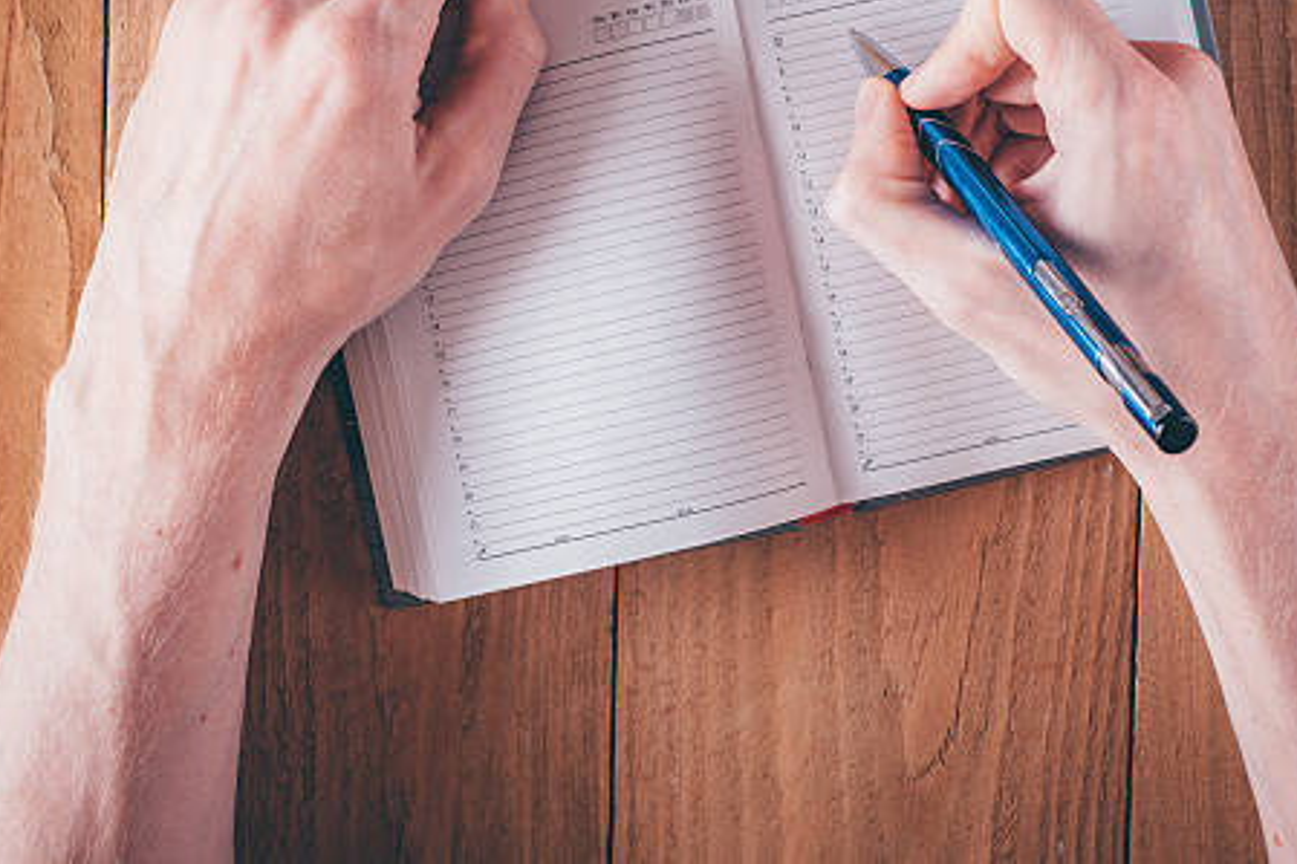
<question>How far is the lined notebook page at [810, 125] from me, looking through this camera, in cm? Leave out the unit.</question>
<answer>46.5</answer>
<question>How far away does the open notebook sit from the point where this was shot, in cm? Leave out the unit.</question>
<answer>46.3</answer>
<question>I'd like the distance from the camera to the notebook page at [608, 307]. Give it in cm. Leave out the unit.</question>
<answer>46.2</answer>
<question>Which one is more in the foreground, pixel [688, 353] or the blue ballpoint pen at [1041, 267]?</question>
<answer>blue ballpoint pen at [1041, 267]</answer>
